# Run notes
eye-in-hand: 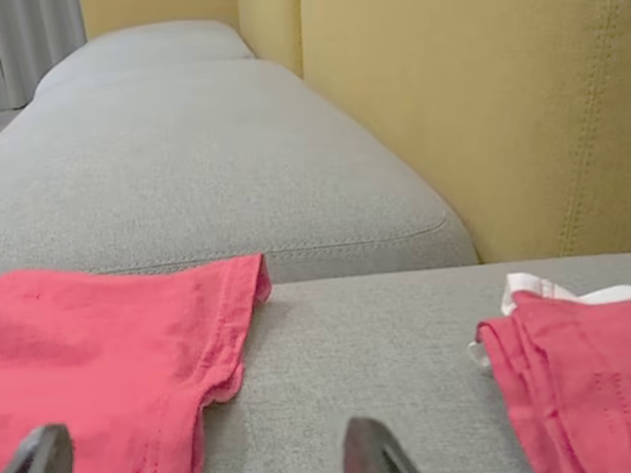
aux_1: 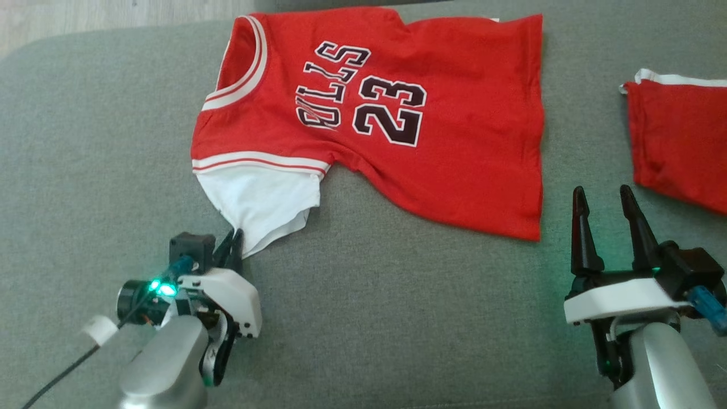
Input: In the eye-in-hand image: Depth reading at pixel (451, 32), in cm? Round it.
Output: Approximately 72 cm
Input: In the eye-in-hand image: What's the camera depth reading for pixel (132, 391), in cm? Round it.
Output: Approximately 25 cm
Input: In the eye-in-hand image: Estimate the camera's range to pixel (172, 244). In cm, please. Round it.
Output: Approximately 56 cm
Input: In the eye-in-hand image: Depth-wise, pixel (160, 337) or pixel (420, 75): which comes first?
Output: Pixel (160, 337)
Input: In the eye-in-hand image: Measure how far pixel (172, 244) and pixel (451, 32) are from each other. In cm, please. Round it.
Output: Approximately 35 cm
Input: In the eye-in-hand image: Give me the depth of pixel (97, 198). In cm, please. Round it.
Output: Approximately 62 cm
